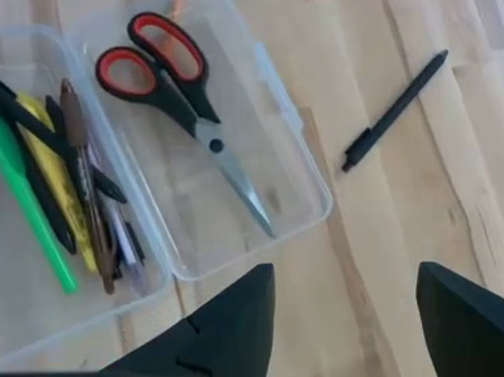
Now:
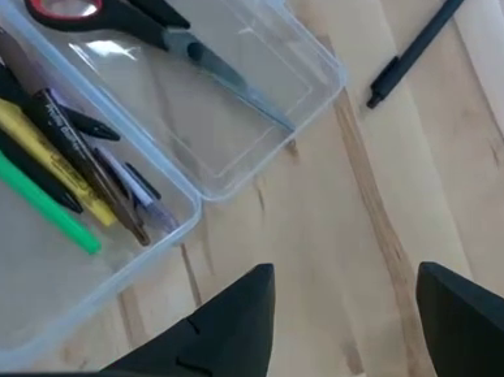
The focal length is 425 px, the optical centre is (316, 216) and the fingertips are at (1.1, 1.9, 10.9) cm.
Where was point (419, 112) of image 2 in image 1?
[386, 176]
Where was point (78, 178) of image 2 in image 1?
[83, 226]
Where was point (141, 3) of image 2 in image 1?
[187, 93]
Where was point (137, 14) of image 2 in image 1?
[181, 102]
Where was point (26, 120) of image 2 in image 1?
[59, 167]
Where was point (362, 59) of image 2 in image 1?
[338, 127]
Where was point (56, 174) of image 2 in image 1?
[66, 217]
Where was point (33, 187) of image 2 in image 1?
[44, 224]
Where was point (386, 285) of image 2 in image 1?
[351, 326]
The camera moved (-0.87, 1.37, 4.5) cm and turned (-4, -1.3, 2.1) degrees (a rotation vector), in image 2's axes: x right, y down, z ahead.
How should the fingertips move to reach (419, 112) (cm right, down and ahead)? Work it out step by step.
In image 1: (386, 176)
Lens distortion: small
Corrected for the turn = (386, 176) rotated by (4, 1.3, -2.1) degrees = (395, 143)
Disparity in y = 143 - 112 = 31 px
Pixels from centre = 143 - 216 = -73 px
Depth = (focal length × move down - pixels from centre × move ahead) / disparity = (425 × 1.37 - (-73) × 4.5) / 31 = (582.25 - (-328.5)) / 31 = 910.75 / 31 = 29.4 cm
Right of the camera = (x - centre x) × depth / focal length = (419 - 316) × 29.4 / 425 = 7.1 cm
Down from the camera = (y - centre y) × depth / focal length = (112 - 216) × 29.4 / 425 = -7.2 cm
Offset = (right, down, depth) - fingertips = (7.1, -7.2, 29.4) - (1.1, 1.9, 10.9) = (6.0, -9.1, 18.5) cm
If I closed now, would that point be between the fingertips? no
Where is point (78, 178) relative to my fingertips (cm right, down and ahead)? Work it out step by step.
In image 1: (83, 226)
Lens distortion: small
Corrected for the turn = (83, 226) rotated by (4, 1.3, -2.1) degrees = (95, 205)
Disparity in y = 205 - 178 = 27 px
Pixels from centre = 205 - 216 = -11 px
Depth = (focal length × move down - pixels from centre × move ahead) / disparity = (425 × 1.37 - (-11) × 4.5) / 27 = (582.25 - (-49.5)) / 27 = 631.75 / 27 = 23.4 cm
Right of the camera = (x - centre x) × depth / focal length = (78 - 316) × 23.4 / 425 = -13.1 cm
Down from the camera = (y - centre y) × depth / focal length = (178 - 216) × 23.4 / 425 = -2.1 cm
Offset = (right, down, depth) - fingertips = (-13.1, -2.1, 23.4) - (1.1, 1.9, 10.9) = (-14.2, -4.0, 12.5) cm
If I closed now, would that point be between the fingertips? no
